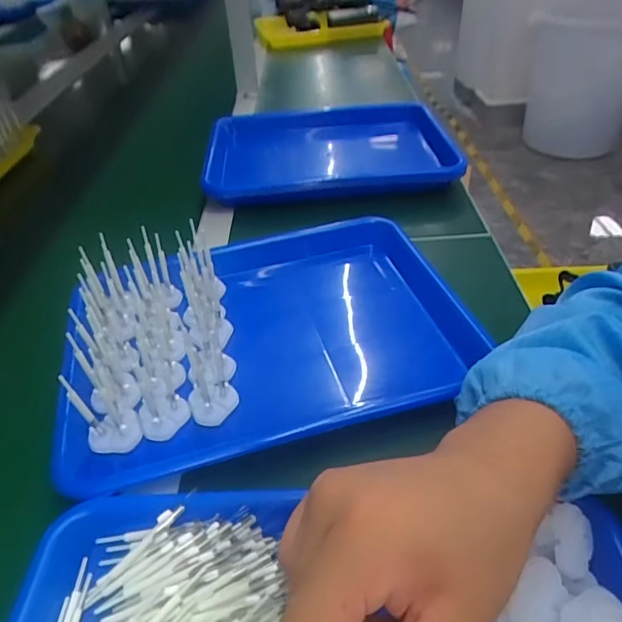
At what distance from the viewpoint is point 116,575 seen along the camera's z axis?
0.935 ft

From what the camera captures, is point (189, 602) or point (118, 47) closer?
point (189, 602)

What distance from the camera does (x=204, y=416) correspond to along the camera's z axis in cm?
37.3

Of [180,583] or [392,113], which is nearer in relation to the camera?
[180,583]

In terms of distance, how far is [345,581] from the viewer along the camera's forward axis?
0.565ft

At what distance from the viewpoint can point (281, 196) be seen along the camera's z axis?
0.620 m

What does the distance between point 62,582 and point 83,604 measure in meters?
0.021

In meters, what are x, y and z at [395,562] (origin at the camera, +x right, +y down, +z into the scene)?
(0.030, 0.088, 0.174)

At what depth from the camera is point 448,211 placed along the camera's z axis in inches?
24.83

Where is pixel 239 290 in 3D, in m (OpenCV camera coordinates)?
(-0.071, -0.020, 0.499)

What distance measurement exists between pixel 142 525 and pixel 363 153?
26.91 inches

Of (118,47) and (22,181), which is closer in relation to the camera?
(22,181)

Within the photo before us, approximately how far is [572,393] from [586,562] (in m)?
0.095

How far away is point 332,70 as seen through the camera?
1.265 metres

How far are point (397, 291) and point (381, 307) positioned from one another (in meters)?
0.030

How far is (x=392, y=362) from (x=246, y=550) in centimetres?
19.3

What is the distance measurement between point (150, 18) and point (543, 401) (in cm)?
231.1

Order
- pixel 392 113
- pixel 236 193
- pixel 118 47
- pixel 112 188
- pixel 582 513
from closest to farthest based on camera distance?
1. pixel 582 513
2. pixel 236 193
3. pixel 392 113
4. pixel 112 188
5. pixel 118 47

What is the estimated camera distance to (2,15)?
5.009 ft

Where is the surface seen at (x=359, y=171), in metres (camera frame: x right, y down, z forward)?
(0.086, -0.248, 0.878)

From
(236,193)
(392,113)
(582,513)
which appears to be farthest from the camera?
(392,113)

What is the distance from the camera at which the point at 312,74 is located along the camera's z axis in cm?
130.6

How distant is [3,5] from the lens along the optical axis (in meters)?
1.526
